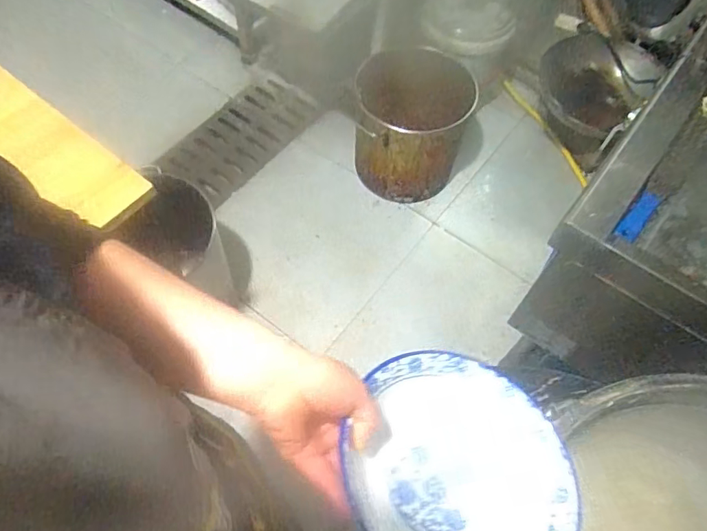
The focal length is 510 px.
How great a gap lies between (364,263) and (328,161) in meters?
0.367

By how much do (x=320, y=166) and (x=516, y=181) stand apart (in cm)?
68.0

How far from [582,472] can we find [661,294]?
29.9 centimetres

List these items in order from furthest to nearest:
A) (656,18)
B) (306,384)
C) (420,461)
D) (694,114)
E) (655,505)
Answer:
(656,18), (694,114), (655,505), (420,461), (306,384)

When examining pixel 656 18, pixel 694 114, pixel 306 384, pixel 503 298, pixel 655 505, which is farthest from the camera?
pixel 656 18

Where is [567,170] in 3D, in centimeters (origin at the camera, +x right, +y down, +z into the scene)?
(73.2, -32.6, 176.3)

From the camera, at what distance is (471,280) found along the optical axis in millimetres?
1557

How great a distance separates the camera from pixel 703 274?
0.775 meters

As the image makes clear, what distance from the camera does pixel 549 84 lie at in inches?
73.09

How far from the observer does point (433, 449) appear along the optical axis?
0.484m

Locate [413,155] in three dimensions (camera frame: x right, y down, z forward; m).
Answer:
(0.182, -0.329, 1.548)

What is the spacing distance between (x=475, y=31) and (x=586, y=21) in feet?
1.641

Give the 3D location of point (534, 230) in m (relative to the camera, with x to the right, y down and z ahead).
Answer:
(0.599, -0.117, 1.704)

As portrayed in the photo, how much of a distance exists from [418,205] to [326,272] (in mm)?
406

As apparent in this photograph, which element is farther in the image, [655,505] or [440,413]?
[655,505]

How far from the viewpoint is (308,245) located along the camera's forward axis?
1.542m

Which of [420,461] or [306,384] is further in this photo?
[420,461]

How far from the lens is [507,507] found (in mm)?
447

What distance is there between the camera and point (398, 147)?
1.512 metres

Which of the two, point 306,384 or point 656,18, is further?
point 656,18

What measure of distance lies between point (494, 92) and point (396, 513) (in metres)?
1.781

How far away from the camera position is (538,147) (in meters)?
1.820

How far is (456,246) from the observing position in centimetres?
164.7
